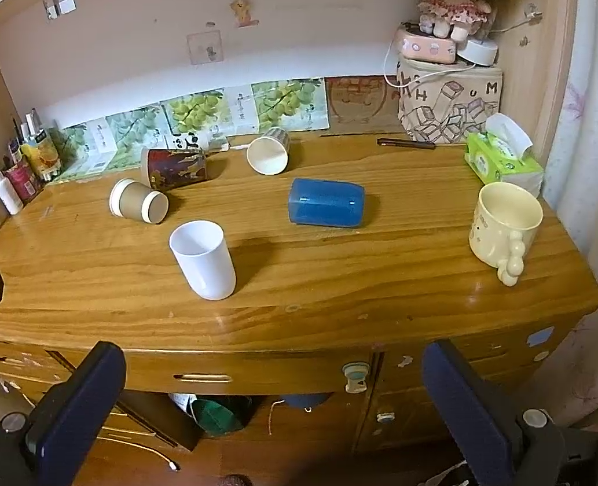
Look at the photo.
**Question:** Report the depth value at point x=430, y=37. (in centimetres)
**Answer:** 54.4

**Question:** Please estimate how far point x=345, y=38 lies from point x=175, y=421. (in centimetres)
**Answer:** 101.3

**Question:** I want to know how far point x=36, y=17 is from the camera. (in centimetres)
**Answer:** 52.1

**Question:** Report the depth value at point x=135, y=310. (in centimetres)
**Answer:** 43.5

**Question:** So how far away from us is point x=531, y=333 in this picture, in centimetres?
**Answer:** 39.2

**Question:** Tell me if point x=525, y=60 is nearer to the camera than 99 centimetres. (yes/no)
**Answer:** Yes.

